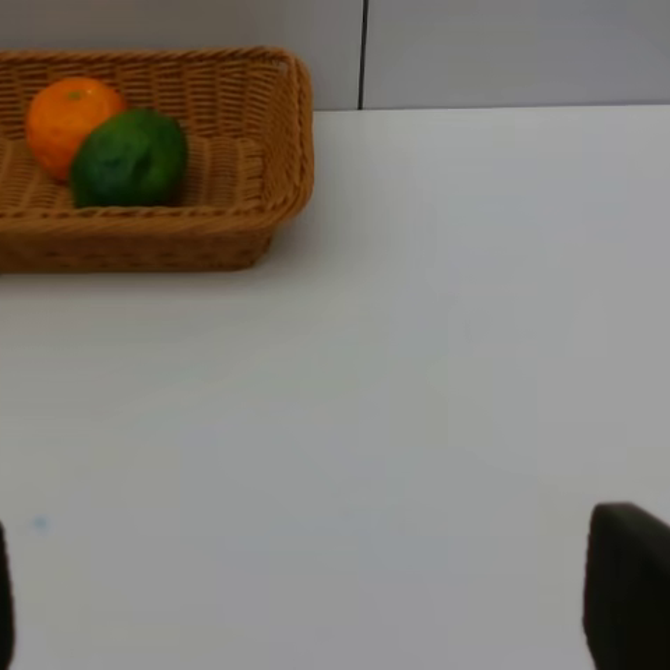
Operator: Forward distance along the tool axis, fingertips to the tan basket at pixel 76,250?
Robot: 16.1 in in the pointing direction.
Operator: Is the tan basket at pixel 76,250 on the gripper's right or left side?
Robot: Easy: left.
